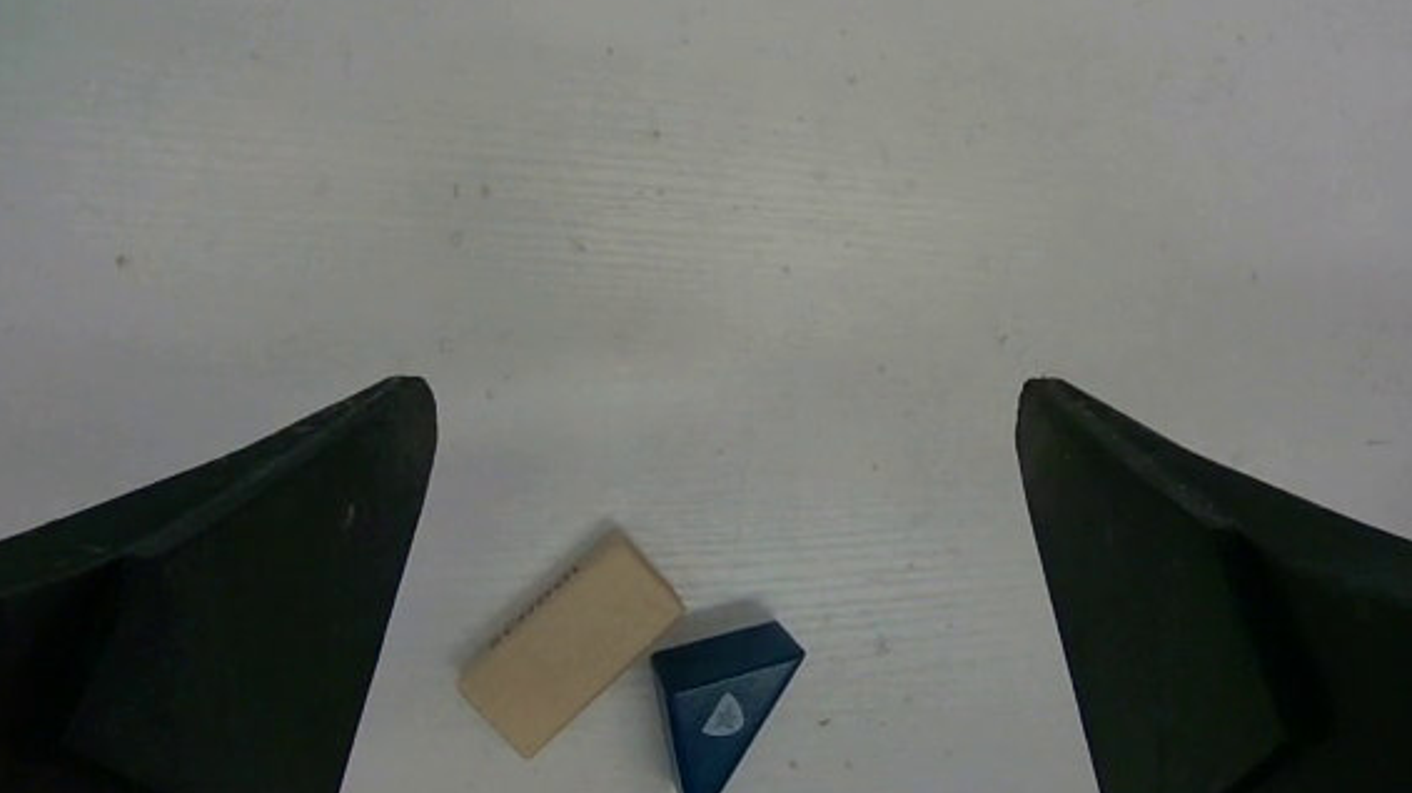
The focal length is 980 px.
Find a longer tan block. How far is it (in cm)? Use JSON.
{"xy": [594, 622], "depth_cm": 27.2}
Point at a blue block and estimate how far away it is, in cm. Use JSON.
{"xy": [722, 684], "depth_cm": 26.5}
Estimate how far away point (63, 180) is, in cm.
25.2
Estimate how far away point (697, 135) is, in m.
0.295
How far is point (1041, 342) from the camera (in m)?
0.325
